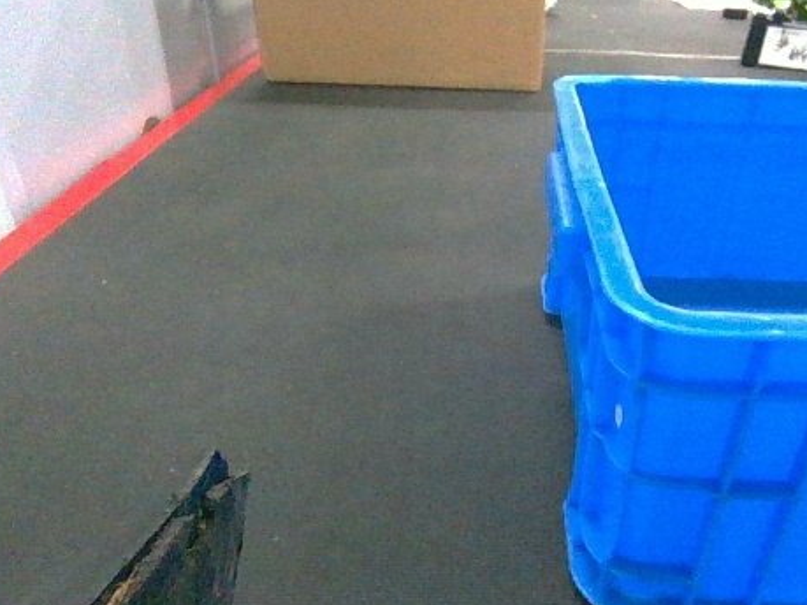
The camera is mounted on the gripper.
Q1. how far the box seen at (776, 410) from gripper fingers
A1. approx 7.2 inches

